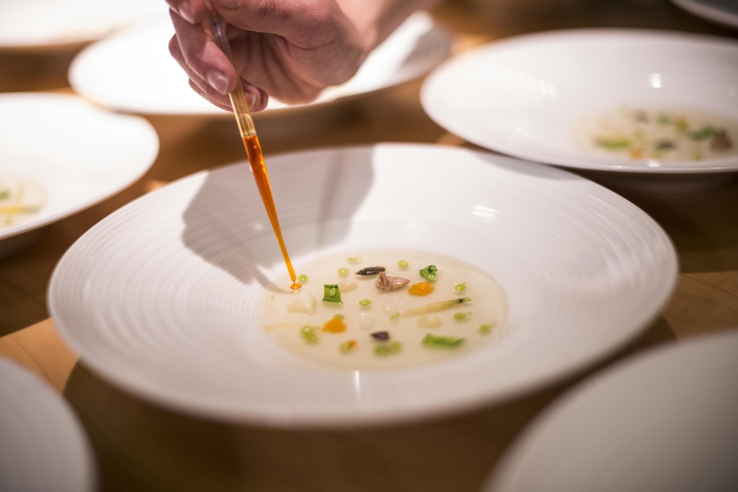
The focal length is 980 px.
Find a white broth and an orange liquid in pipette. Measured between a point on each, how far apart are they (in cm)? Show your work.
White broth: at (383, 311), depth: about 43.7 cm
Orange liquid in pipette: at (267, 198), depth: about 46.1 cm
Difference in the image plane: about 7.5 cm
Depth difference = 46.1 - 43.7 = 2.4 cm
Straight-line distance = sqrt(difference in the image plane^2 + depth difference^2) = sqrt(7.5^2 + 2.4^2) = 7.9 cm
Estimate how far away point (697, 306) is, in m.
0.427
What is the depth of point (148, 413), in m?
0.392
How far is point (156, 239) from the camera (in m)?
0.462
